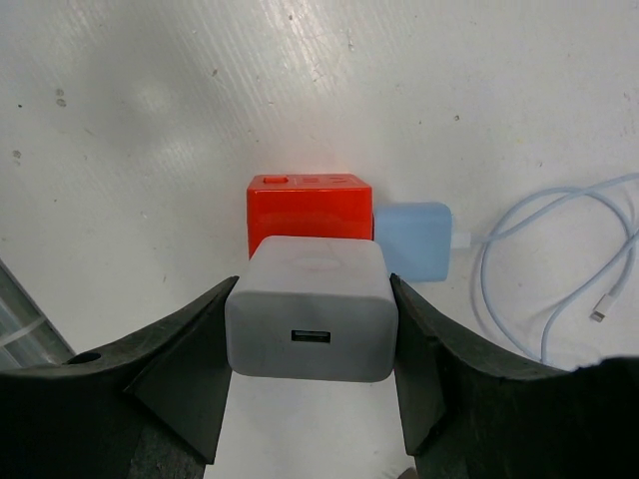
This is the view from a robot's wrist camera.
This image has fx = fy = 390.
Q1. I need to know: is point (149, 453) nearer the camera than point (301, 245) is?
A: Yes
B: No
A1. A: Yes

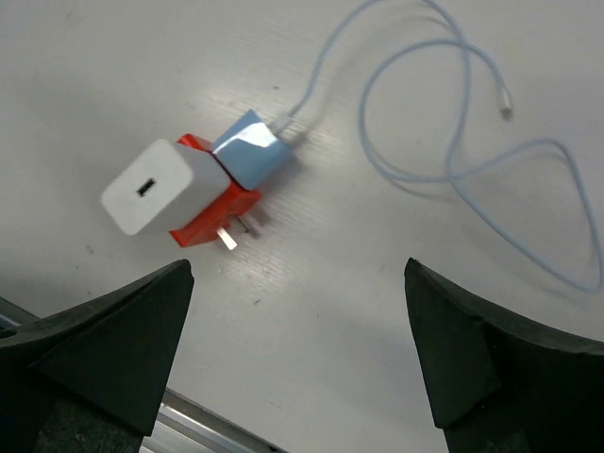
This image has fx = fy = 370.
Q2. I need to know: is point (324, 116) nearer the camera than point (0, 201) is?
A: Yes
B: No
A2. A: Yes

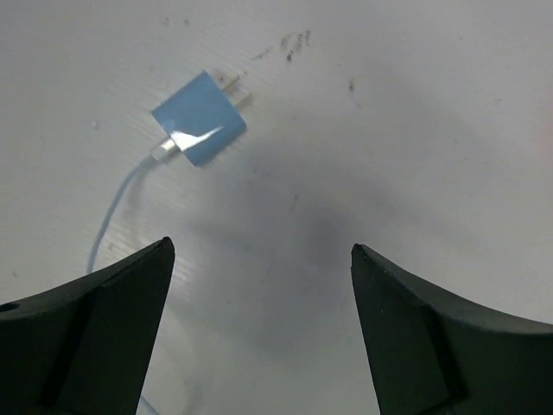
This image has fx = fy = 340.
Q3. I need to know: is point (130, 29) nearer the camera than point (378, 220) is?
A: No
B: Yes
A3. B: Yes

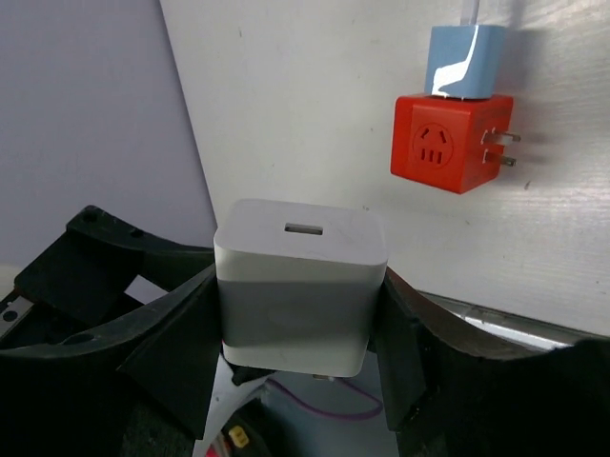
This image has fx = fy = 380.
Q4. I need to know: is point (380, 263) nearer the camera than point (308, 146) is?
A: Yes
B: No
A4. A: Yes

